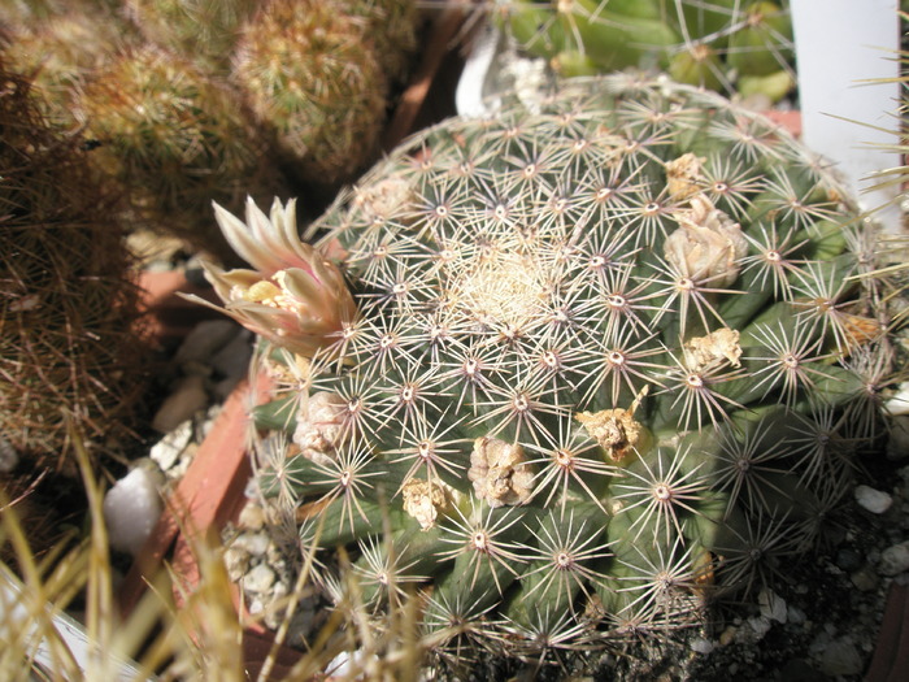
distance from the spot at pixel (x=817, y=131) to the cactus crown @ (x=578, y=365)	6.4 cm
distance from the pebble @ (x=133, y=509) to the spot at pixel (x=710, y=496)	10.1 cm
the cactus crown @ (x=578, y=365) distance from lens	12.2 cm
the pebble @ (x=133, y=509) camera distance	16.6 cm
